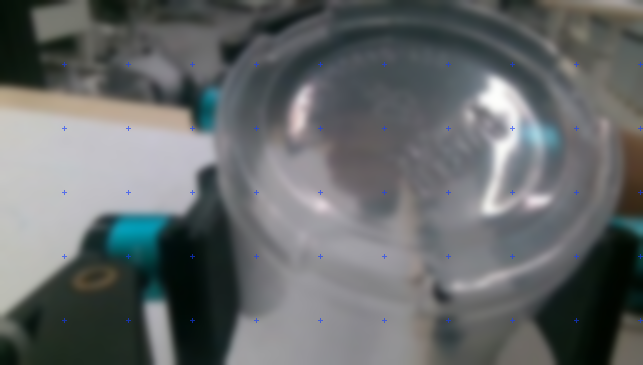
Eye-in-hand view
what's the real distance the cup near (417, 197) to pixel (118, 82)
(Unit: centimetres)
211.5

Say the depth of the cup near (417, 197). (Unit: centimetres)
6.6

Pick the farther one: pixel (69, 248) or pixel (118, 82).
pixel (118, 82)

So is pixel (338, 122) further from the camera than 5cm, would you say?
yes

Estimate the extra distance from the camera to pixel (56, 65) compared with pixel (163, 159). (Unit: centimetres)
191.6

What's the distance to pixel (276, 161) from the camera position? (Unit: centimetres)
7.0

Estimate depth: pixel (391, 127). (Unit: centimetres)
7.2

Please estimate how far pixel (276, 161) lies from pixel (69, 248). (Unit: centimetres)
33.6

